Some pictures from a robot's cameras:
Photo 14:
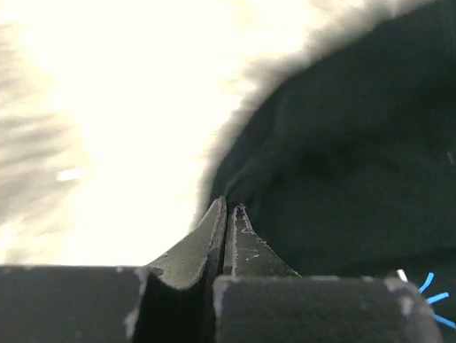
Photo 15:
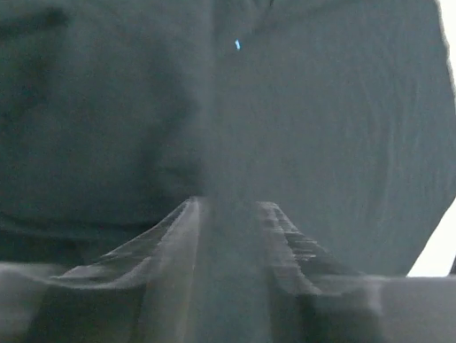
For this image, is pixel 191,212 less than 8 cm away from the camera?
No.
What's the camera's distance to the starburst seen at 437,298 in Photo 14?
22.0 cm.
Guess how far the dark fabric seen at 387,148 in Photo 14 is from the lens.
21.0 cm.
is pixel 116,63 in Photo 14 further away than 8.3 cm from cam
Yes.
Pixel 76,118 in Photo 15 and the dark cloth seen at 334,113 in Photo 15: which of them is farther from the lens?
The dark cloth seen at 334,113 in Photo 15.
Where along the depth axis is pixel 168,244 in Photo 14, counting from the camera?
22.5 cm.
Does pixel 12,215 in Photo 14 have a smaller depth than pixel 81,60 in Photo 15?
No.
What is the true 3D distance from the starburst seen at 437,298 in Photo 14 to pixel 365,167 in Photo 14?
10.0 cm.
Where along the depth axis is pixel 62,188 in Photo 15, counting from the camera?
17.7 cm.
